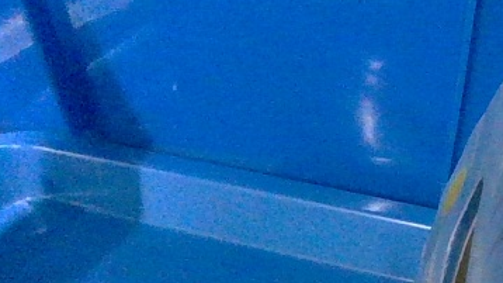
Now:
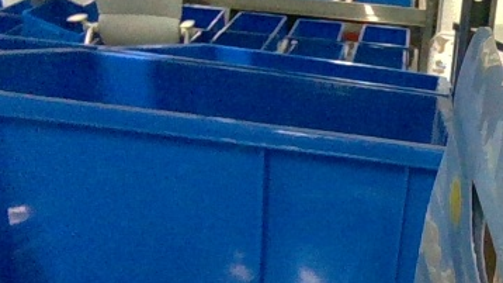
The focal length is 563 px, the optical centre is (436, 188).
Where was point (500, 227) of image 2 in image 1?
moved
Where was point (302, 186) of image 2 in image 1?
out of view
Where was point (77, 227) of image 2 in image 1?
[164, 27]
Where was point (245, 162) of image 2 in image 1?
out of view
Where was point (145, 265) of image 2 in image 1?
[274, 96]
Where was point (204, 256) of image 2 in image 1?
[368, 90]
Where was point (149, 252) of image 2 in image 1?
[279, 76]
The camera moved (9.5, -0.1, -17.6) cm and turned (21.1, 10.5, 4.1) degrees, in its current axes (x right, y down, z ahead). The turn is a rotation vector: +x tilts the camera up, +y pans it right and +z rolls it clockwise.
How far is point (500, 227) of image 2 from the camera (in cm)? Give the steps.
Same point in image 1: it moved, so can't triangulate
Depth ≈ 8.6 cm
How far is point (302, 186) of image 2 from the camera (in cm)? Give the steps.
Same point in image 1: out of view, so can't triangulate
Depth ≈ 38.5 cm
